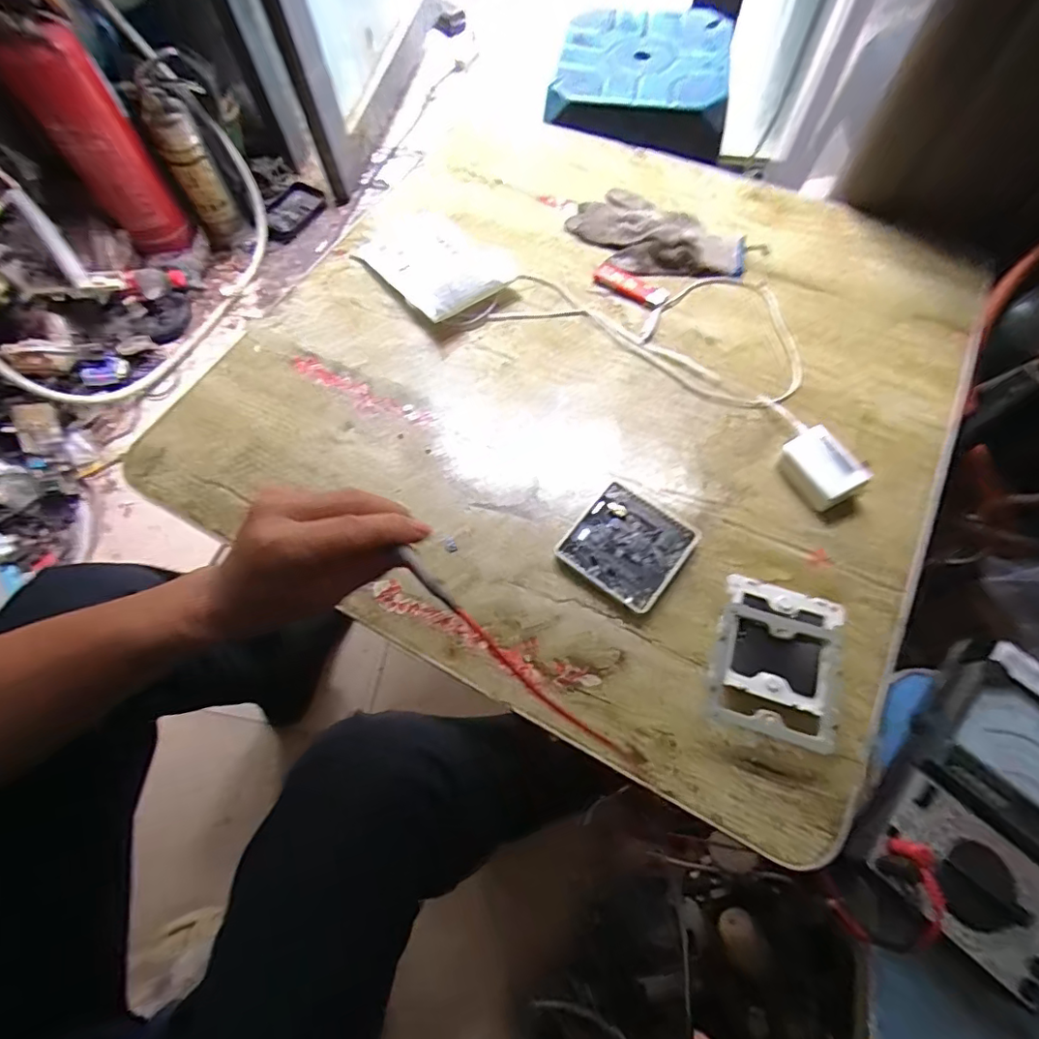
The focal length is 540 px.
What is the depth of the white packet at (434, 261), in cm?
57.9
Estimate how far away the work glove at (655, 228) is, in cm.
60.0
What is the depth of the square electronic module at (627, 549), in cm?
44.7
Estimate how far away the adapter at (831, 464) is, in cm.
46.0
